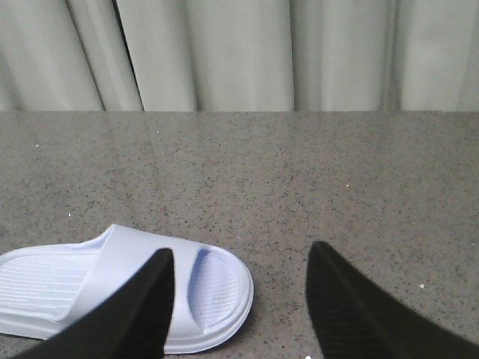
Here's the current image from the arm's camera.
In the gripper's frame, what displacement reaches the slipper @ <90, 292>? left by 0.108 metres, then down by 0.103 metres, then forward by 0.120 metres
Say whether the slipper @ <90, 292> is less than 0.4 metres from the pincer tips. yes
